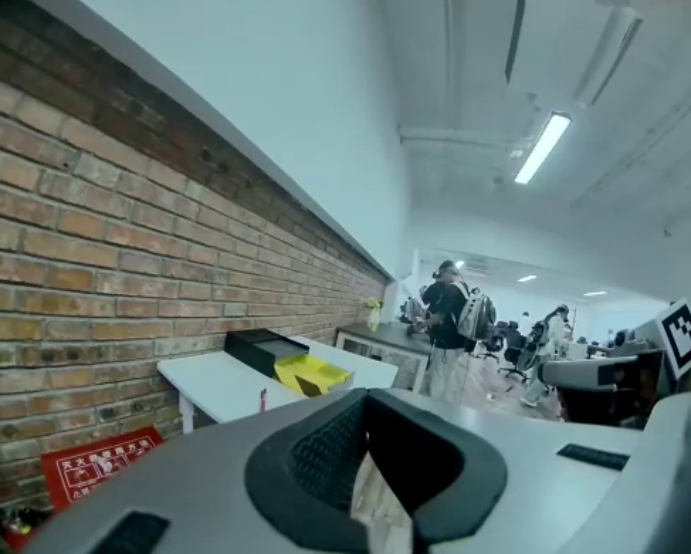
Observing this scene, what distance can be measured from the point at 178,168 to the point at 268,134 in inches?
11.10

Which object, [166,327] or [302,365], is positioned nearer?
[166,327]

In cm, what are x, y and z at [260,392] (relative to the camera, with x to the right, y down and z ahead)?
(-23.7, 31.4, 52.6)

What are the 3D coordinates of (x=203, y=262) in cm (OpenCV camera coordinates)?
(-45.2, -5.0, 62.4)

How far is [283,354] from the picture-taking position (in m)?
0.700

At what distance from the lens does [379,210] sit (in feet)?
6.045

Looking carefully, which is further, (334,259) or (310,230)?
(334,259)

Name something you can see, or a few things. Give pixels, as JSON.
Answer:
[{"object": "yellow box", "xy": [314, 377]}]

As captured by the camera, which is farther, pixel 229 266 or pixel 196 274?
pixel 229 266

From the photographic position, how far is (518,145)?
1.517 m

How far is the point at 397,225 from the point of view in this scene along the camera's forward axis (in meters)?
2.705

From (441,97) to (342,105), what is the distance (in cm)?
153.1

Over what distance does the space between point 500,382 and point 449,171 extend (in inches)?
150.01

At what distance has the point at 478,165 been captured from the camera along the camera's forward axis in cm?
239.8

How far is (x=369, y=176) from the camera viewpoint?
146.6 centimetres

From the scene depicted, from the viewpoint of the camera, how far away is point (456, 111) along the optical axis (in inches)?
69.30

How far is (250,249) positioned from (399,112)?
6.868 feet

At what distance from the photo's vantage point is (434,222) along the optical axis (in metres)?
3.345
